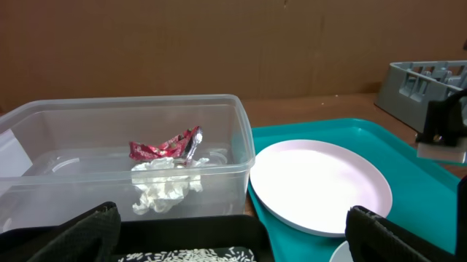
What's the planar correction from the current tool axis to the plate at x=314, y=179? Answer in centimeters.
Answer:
right 11.7 cm, down 14.2 cm
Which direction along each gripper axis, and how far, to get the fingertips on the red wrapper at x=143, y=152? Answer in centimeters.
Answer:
left 13.2 cm, down 10.6 cm, forward 22.5 cm
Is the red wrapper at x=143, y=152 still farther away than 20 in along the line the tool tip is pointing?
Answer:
nope
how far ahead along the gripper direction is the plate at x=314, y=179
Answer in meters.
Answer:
0.209 m
